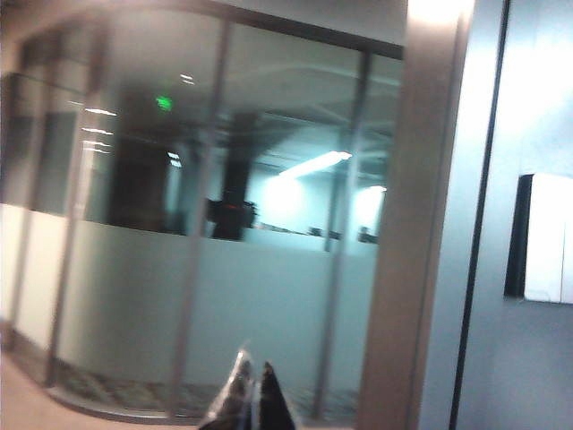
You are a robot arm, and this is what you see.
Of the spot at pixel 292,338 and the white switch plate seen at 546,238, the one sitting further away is the spot at pixel 292,338.
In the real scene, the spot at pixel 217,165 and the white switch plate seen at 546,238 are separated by 1.9 m, point to point.
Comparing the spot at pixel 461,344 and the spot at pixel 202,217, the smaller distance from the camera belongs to the spot at pixel 461,344.
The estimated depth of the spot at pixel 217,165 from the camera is 2.1 m.
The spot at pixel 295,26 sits 1.8 m from the camera.
